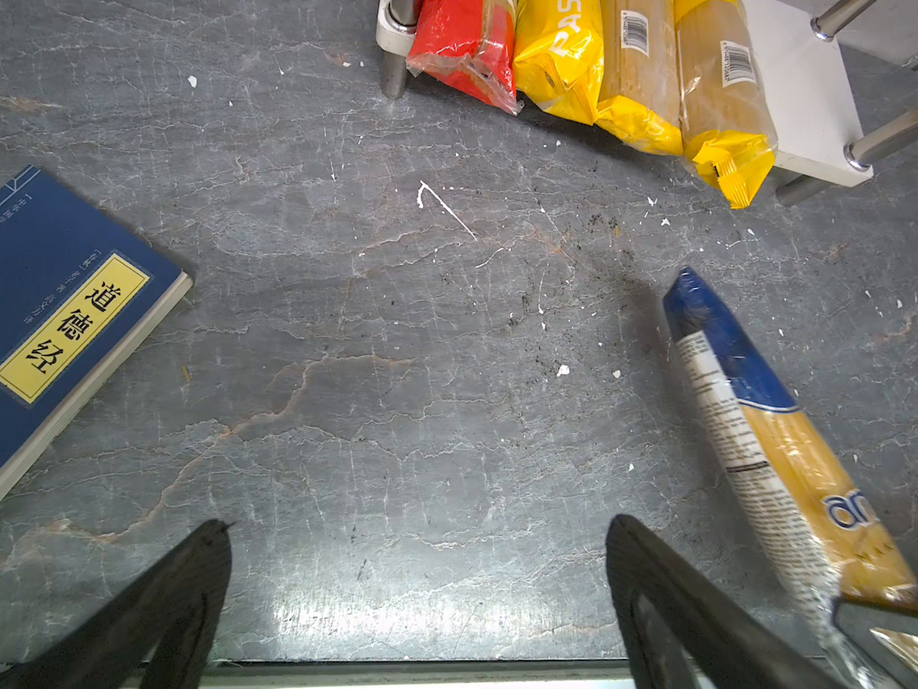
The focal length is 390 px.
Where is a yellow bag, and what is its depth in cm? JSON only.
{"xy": [560, 41], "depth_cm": 25.4}
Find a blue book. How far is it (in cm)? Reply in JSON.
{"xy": [21, 309], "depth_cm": 23.6}
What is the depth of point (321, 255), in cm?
30.0
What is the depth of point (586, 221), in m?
0.369
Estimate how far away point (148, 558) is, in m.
0.231
